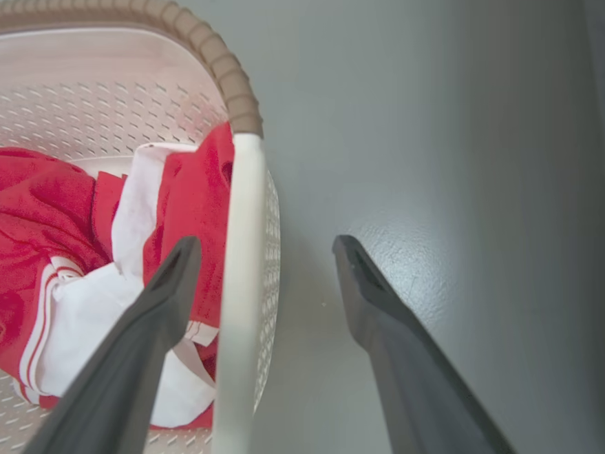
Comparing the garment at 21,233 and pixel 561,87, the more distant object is pixel 561,87.
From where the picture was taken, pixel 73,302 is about 17.0 centimetres away.
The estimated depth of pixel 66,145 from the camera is 20.1 centimetres.
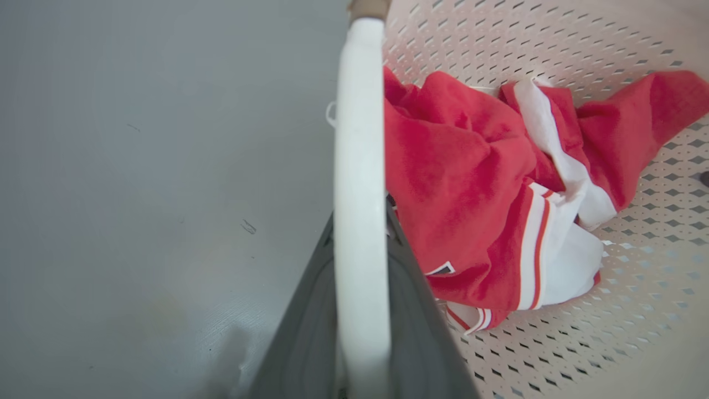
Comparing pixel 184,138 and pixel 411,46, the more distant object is pixel 184,138.
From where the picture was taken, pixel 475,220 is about 12.4 centimetres away.
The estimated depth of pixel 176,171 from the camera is 21.5 centimetres.
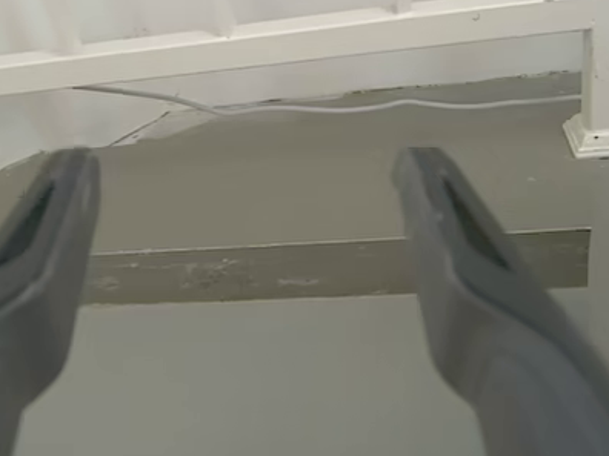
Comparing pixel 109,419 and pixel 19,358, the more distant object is pixel 109,419.
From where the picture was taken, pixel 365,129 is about 94.3 centimetres away.
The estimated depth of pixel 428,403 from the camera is 69.3 centimetres.
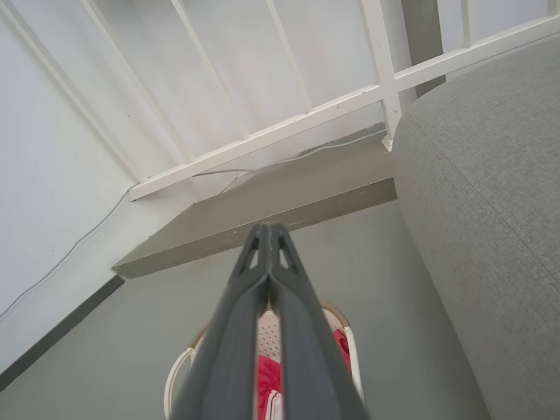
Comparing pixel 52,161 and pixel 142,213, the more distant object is pixel 142,213.
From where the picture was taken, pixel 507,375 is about 22.9 centimetres away.
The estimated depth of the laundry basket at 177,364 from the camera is 43.8 centimetres.
